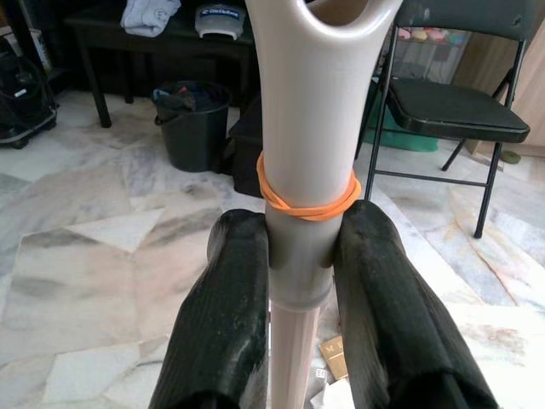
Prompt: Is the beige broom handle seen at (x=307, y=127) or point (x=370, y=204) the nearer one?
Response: the beige broom handle seen at (x=307, y=127)

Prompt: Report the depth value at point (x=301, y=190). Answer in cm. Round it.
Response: 7 centimetres

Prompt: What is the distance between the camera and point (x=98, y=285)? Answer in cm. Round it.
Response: 91 centimetres

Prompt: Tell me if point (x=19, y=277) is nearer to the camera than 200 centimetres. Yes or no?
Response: yes

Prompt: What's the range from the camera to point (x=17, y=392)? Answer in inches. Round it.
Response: 28 inches

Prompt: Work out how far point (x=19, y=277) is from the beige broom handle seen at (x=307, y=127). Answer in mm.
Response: 1106 millimetres

